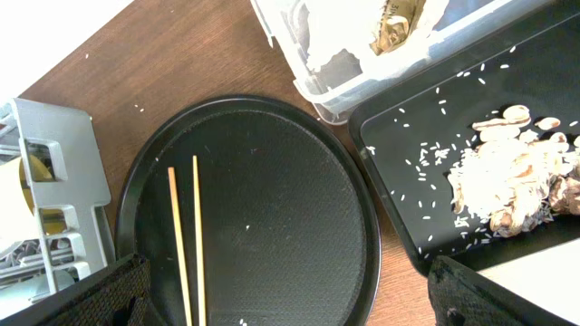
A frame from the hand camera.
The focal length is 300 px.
gripper approach offset of the black tray at (x=293, y=241) (centimetres) ... 20.9
the black tray at (x=293, y=241) side-to-side offset from the fingertips (centimetres; positive means right) ... 0.5
